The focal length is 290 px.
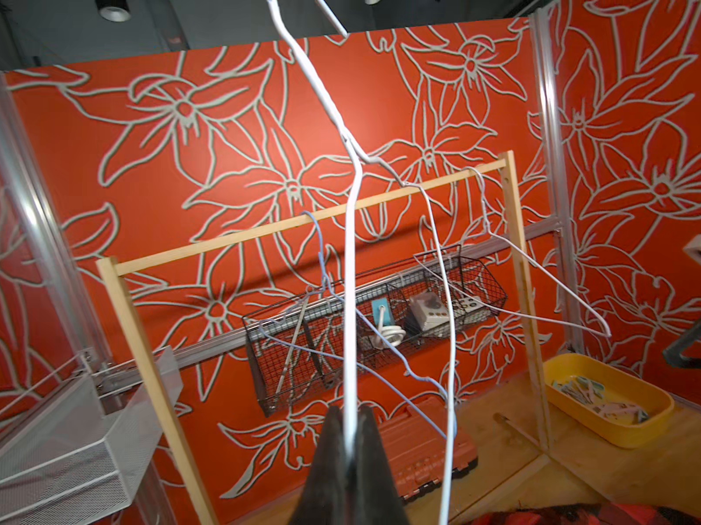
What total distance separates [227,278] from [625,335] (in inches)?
42.07

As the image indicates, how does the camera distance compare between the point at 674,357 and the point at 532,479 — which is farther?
the point at 532,479

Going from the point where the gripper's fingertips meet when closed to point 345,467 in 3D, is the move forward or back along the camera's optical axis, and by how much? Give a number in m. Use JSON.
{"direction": "back", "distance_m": 0.023}

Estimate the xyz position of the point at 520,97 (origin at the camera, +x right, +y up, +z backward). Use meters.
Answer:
(0.475, 0.432, -0.801)

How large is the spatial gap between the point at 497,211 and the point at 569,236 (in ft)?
0.85

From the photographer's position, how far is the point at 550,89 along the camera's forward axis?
0.80m

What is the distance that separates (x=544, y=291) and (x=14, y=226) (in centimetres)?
124.6

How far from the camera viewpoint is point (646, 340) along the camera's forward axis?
77.6cm

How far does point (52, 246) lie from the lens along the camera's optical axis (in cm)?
52.8

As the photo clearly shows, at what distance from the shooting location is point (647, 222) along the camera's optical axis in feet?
2.29

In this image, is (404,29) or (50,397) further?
(404,29)

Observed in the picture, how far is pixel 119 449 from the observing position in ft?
1.14

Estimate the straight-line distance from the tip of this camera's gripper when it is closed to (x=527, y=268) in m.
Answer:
0.54

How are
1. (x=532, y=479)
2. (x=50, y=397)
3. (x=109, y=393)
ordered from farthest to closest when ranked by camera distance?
(x=532, y=479) > (x=109, y=393) > (x=50, y=397)

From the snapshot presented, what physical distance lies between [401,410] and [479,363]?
0.27 m

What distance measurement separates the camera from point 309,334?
2.292 ft

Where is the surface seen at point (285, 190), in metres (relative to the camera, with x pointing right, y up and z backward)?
(-0.143, 0.152, -0.651)

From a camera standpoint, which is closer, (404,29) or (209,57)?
(209,57)

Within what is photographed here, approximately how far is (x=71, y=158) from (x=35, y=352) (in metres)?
0.32

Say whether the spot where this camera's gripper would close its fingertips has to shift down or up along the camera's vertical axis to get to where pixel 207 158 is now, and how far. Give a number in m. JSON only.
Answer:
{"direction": "up", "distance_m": 0.248}

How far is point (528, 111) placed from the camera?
32.09 inches

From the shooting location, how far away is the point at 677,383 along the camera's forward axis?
0.74 meters

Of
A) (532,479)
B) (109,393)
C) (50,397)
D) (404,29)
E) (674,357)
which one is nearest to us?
(674,357)

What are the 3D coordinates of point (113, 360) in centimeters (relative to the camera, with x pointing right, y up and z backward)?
(-47.0, -18.2, -59.7)

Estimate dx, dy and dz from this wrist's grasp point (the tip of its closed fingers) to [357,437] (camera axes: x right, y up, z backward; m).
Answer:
(0.000, 0.004, 0.016)

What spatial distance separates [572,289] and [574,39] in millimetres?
655

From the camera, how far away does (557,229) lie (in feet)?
2.90
